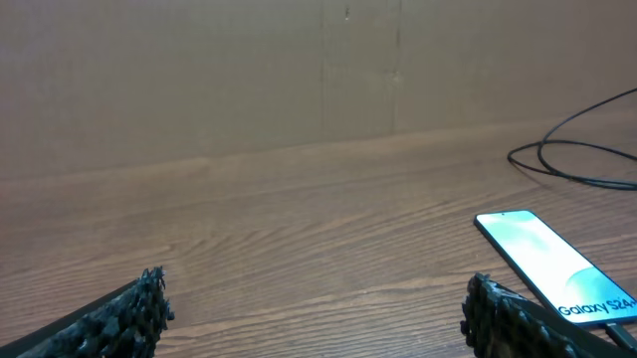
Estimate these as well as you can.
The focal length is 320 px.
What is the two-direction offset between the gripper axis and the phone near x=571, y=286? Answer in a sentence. The gripper should go 23.7 cm right and 15.0 cm down.
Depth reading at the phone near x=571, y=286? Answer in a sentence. The phone near x=571, y=286 sits about 30.0 cm away.
